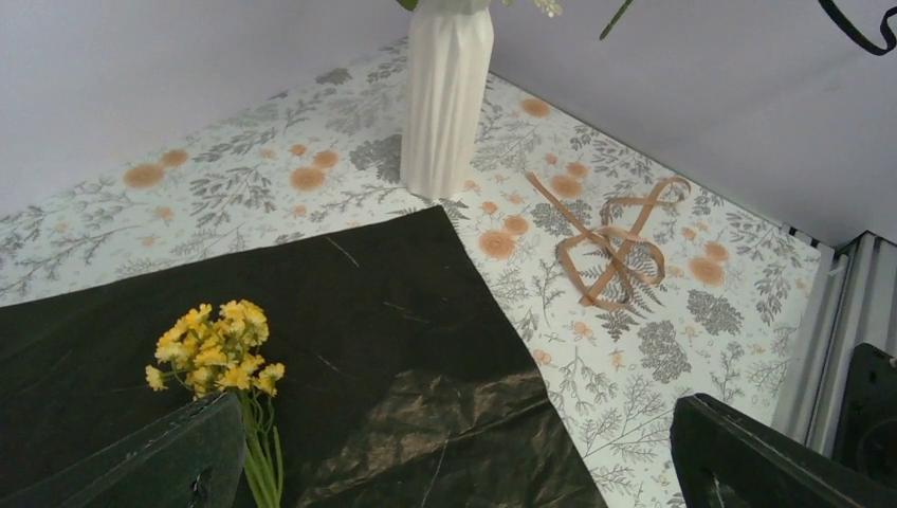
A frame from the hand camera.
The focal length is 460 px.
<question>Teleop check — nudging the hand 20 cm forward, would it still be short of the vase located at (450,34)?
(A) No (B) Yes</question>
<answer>B</answer>
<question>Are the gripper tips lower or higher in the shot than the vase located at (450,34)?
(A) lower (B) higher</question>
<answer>A</answer>
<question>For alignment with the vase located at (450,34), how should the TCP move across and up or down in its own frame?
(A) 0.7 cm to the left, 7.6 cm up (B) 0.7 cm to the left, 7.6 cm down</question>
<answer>A</answer>
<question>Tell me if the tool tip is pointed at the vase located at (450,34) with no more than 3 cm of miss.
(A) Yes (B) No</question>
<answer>B</answer>
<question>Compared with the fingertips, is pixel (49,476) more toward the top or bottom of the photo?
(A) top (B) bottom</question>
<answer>B</answer>
